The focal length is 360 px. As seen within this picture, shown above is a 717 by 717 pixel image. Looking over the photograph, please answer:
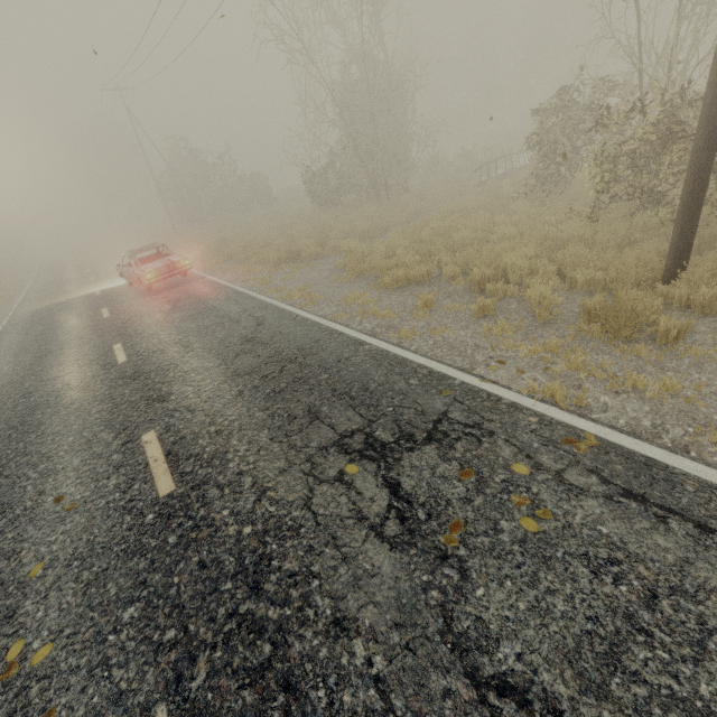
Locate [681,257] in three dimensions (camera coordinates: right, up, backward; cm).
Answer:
(507, 159, -562)

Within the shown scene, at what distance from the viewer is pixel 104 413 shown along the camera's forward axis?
19.3ft

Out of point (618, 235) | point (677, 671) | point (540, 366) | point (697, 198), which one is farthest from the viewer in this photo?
point (618, 235)

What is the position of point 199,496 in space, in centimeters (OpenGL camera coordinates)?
(-168, -147, -381)

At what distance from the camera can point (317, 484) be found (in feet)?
11.8

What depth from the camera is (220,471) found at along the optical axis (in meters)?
4.08

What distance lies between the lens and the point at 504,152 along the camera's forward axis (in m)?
22.5

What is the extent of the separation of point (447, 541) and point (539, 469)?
1.12 metres

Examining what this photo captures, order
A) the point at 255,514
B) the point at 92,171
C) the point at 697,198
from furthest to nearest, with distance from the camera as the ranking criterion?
the point at 92,171
the point at 697,198
the point at 255,514

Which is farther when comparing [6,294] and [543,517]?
[6,294]

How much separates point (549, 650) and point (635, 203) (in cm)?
983

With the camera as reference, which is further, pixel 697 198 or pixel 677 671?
pixel 697 198

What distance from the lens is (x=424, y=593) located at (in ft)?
8.32

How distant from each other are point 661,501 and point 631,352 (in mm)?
2533

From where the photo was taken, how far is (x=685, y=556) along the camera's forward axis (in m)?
2.42

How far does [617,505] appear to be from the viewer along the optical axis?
2816 mm

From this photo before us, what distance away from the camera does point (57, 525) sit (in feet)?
12.9

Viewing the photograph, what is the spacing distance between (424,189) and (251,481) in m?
19.0

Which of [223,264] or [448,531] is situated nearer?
[448,531]

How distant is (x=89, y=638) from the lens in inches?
110
